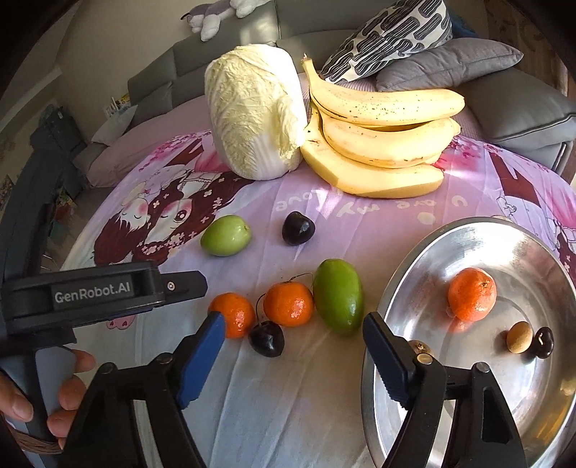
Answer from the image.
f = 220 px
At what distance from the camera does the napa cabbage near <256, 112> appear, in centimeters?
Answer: 17.2
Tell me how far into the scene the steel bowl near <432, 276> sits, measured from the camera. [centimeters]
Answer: 15.1
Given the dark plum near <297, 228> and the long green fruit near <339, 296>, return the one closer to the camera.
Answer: long green fruit
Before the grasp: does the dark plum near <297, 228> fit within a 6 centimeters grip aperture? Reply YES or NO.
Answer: YES.
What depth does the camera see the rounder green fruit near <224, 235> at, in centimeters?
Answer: 20.1
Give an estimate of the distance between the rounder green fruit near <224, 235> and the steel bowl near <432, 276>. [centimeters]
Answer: 18.6
